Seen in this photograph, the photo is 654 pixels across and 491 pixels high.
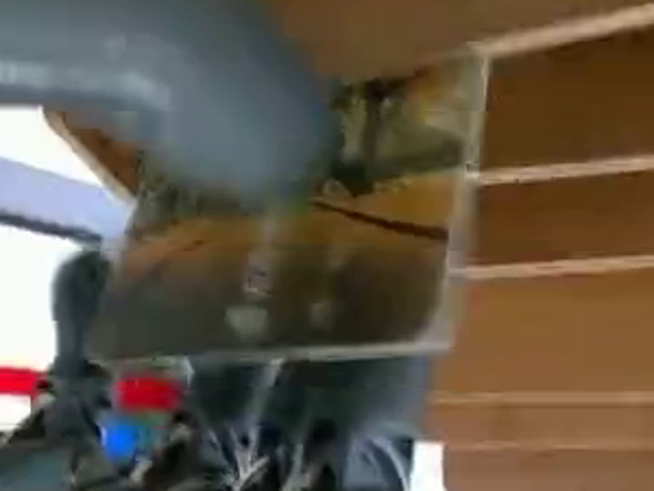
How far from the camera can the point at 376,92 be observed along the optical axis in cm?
12.9

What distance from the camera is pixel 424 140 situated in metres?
0.120

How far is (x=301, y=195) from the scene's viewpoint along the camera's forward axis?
0.121 m

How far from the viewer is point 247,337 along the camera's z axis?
116mm
